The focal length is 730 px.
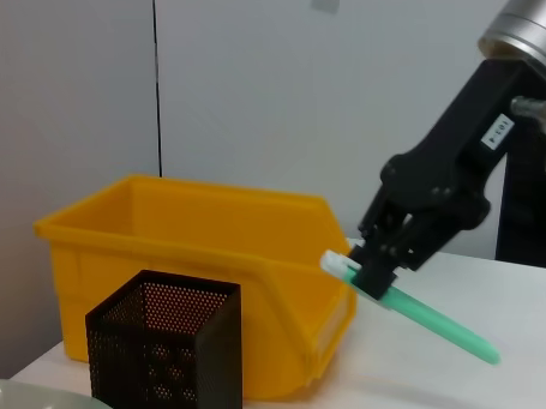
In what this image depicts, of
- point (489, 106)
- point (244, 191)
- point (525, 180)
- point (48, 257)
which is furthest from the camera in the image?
point (525, 180)

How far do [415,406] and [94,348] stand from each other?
0.781 ft

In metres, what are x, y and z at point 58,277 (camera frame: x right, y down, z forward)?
(-0.160, 0.055, 0.543)

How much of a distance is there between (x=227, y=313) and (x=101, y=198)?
205 mm

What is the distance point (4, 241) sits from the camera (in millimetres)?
614

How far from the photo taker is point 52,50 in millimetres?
652

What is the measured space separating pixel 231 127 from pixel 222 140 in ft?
0.07

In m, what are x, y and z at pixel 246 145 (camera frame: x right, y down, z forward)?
(-0.031, -0.070, 0.861)

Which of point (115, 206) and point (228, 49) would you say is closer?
point (115, 206)

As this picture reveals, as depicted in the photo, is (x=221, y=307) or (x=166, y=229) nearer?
(x=221, y=307)

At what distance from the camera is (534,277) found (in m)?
0.74

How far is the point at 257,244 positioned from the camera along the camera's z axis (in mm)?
618

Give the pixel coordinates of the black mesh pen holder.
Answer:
[165, 382]

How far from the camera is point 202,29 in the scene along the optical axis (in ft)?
2.72

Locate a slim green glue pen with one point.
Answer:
(419, 310)

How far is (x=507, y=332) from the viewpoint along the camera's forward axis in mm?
632

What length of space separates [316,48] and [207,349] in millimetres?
474

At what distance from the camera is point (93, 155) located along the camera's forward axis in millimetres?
735

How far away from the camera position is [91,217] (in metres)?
0.58
